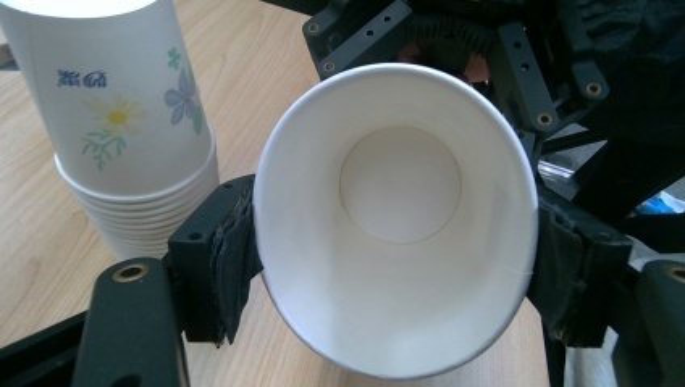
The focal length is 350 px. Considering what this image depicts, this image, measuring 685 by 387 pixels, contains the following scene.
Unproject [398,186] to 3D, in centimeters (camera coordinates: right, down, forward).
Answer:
(2.1, -0.3, 13.6)

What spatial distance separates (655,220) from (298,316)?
45.0 centimetres

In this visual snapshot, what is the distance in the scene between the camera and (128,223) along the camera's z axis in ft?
0.57

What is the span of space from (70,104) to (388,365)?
138 mm

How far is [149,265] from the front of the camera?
67 mm

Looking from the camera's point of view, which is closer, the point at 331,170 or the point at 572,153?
the point at 331,170

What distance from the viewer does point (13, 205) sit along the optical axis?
24.5 centimetres

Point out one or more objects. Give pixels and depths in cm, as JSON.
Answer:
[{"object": "cup", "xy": [396, 218], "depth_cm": 14.0}]

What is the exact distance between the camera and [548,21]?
0.14 m

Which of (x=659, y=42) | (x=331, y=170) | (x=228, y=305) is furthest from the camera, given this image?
(x=659, y=42)

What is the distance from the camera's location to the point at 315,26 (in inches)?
6.18

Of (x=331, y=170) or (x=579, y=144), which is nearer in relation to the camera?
(x=331, y=170)

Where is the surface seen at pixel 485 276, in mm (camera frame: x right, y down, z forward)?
(38, 22, 93)

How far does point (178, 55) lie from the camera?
0.460ft

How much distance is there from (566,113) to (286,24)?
16.48 inches

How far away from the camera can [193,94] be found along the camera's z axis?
156mm

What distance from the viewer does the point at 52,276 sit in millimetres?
220

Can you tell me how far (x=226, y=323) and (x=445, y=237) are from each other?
81 mm
